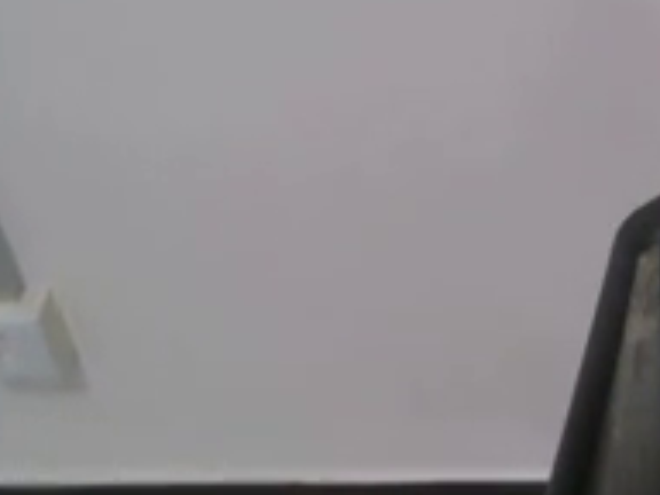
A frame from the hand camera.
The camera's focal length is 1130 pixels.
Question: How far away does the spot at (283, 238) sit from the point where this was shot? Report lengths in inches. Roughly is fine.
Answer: 33 inches.

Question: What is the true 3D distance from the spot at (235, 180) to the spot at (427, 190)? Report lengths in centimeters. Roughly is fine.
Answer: 13 centimeters.

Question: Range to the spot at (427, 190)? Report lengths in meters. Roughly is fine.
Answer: 0.79 meters.

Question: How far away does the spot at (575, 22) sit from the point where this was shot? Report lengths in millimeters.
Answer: 680 millimeters.

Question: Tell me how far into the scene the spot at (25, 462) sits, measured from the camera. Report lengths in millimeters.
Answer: 1057 millimeters.

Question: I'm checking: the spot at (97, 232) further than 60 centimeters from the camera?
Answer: Yes.

